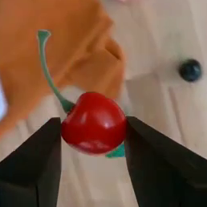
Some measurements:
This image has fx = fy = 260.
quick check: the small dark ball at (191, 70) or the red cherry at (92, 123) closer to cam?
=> red cherry
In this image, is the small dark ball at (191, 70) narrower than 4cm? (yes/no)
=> yes
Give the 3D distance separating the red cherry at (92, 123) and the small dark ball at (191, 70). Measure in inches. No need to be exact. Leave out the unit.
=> 8
